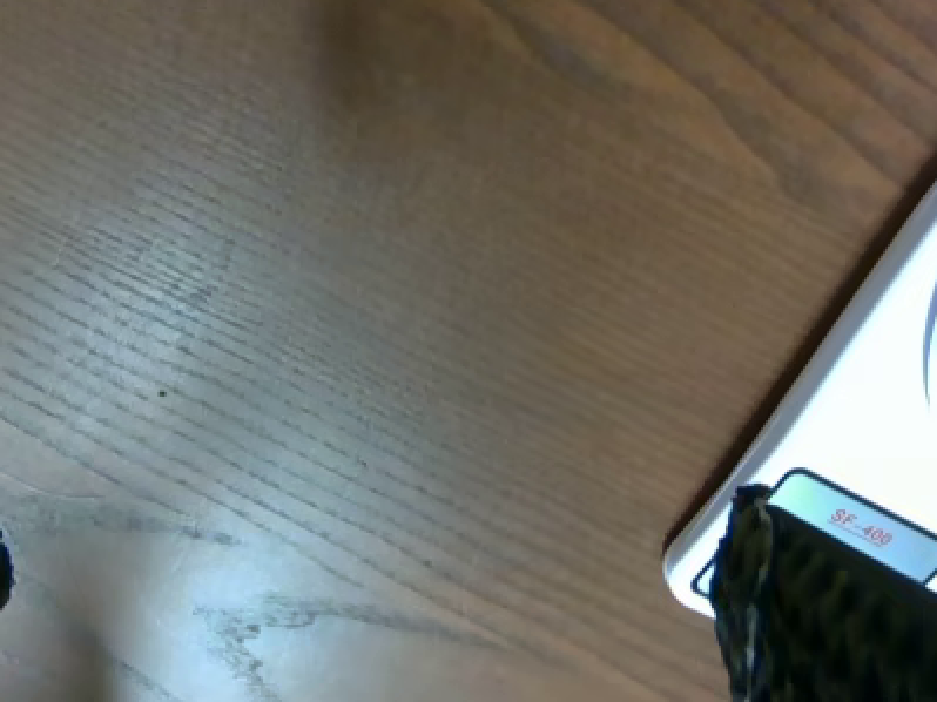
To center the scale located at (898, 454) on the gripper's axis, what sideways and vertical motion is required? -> Move the gripper 16.3 centimeters right and 7.6 centimeters down.
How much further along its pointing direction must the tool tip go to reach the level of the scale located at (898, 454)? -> The scale located at (898, 454) is 11.3 centimeters ahead.
